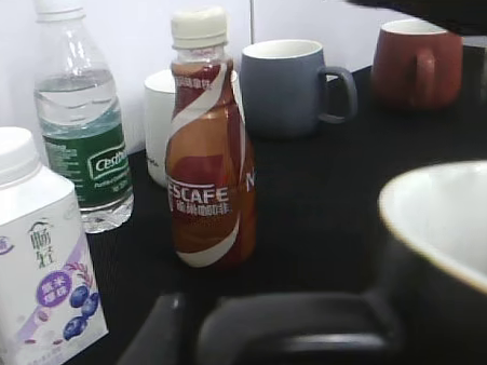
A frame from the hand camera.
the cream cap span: 31 mm
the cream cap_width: 20 mm
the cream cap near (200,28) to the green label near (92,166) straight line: 134 mm
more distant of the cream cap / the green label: the green label
